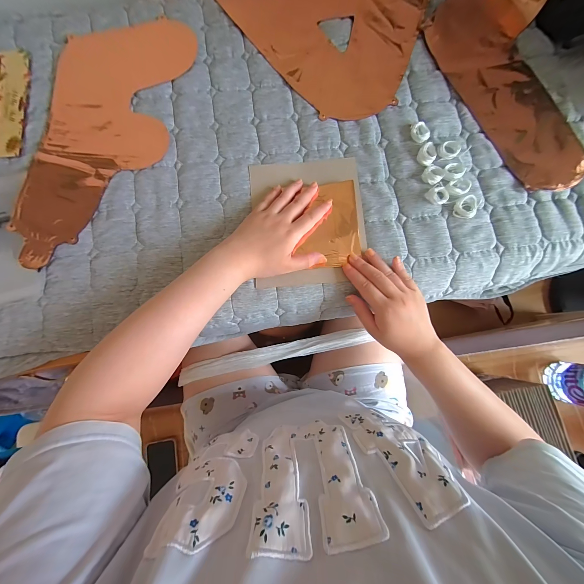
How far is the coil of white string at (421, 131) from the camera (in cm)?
39.3
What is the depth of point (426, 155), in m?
0.38
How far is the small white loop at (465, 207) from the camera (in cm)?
37.0
